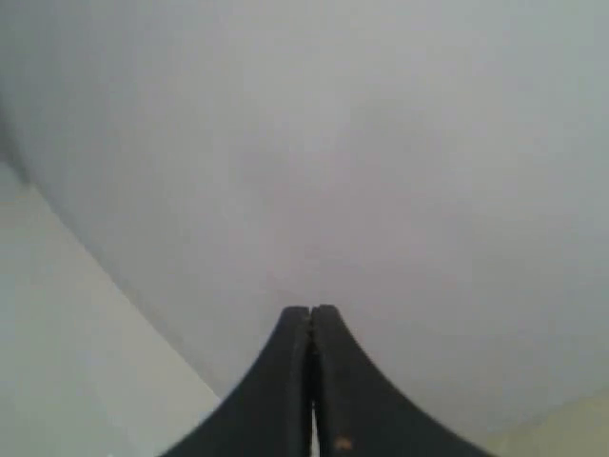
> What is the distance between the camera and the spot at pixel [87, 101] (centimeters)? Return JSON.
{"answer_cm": 71.3}
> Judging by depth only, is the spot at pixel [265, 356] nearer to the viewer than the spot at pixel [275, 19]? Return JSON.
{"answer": true}
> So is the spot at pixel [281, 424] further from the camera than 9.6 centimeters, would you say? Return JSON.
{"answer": false}
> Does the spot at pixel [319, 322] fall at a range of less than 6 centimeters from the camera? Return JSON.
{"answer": false}
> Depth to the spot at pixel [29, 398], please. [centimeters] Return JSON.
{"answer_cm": 83.5}
